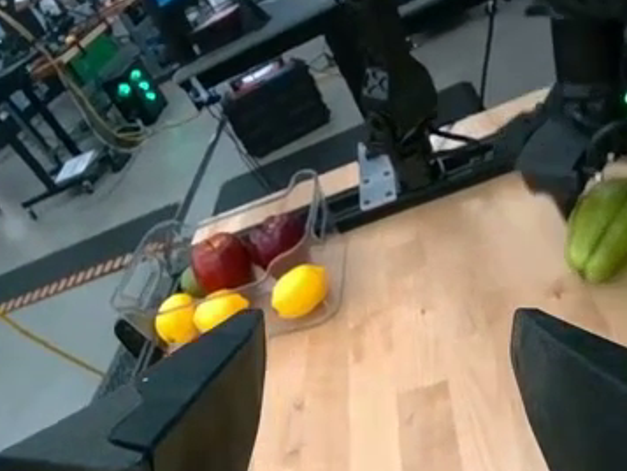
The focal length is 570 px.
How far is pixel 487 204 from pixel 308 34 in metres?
0.740

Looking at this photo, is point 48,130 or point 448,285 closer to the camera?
point 448,285

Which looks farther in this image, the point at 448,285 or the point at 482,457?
the point at 448,285

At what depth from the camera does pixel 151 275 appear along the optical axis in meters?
0.732

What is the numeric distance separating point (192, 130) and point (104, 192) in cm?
81.3

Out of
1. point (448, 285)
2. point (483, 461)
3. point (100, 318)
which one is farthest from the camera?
point (100, 318)

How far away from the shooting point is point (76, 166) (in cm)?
455.0

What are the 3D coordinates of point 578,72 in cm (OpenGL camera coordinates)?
(20.1, 12.3, -42.1)

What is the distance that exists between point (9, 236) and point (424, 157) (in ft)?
14.726

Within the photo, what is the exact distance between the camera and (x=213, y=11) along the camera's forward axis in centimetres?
135.1

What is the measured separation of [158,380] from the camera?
0.248 ft

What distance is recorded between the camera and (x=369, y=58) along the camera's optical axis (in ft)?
2.025

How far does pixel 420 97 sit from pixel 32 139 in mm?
4600

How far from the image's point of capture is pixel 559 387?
0.088m

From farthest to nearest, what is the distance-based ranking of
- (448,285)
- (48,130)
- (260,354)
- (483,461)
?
(48,130), (448,285), (483,461), (260,354)

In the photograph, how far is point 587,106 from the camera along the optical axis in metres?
0.426

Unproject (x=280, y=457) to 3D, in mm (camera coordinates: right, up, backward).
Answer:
(-30, -200, -511)

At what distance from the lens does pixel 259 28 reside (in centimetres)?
130.4

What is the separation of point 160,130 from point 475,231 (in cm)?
462.0

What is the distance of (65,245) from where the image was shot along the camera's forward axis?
12.431ft

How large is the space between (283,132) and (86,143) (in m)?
2.167

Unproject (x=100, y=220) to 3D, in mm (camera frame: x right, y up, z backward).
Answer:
(-1404, 97, -3847)

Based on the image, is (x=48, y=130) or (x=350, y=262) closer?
(x=350, y=262)
